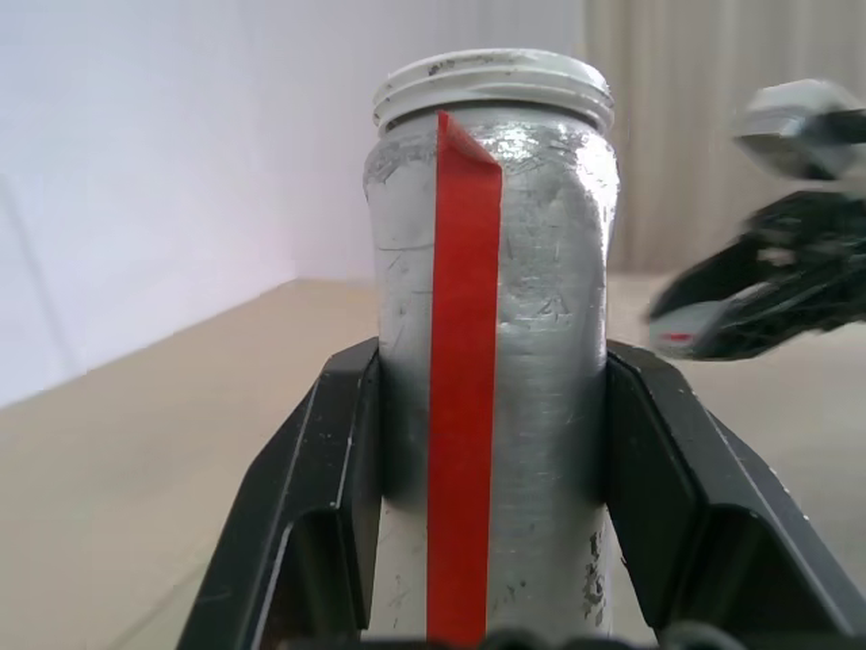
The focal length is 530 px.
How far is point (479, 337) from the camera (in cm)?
7.4
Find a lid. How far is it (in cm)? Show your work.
Pixel: (470, 75)
Endpoints: (379, 90), (608, 91)
Size in the image = √((608 − 379)² + (91 − 90)²) = 229 px
Physical size ≈ 3.5 cm
Distance = focal length × physical size ÷ size in the image = 530 × 3.5 ÷ 229 = 8.1 cm
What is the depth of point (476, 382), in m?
0.074
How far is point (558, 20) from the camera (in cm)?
86.1
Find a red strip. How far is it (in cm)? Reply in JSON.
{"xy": [467, 172], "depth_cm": 7.3}
